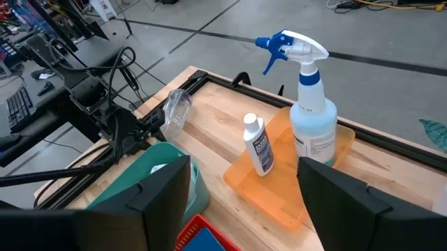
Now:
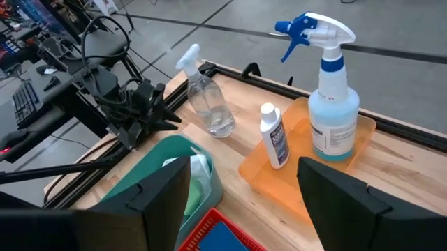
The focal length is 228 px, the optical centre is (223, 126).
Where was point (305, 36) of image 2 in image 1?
[283, 52]
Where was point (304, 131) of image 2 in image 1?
[288, 139]
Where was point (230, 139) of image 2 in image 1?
[218, 146]
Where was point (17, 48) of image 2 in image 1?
[13, 51]
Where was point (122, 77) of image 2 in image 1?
[118, 83]
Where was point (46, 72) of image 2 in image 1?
[41, 77]
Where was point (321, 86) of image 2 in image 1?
[300, 99]
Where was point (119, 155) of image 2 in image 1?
[110, 161]
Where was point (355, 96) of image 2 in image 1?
[333, 108]
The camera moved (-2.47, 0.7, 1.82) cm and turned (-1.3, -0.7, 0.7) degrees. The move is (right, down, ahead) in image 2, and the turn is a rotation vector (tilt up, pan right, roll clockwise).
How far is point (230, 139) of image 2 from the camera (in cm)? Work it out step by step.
Match in image 1: (218, 146)
Lens distortion: small
Corrected for the turn = (218, 146) rotated by (1.3, 0.7, -0.7) degrees = (221, 141)
Disparity in x = 221 − 230 = -9 px, too small to triangulate
Depth by eye ≈ 64.8 cm
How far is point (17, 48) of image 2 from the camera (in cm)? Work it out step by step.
Match in image 1: (13, 51)
Lens distortion: small
Corrected for the turn = (13, 51) rotated by (1.3, 0.7, -0.7) degrees = (16, 49)
Disparity in x = 16 − 17 = -1 px, too small to triangulate
Depth by eye ≈ 327.9 cm
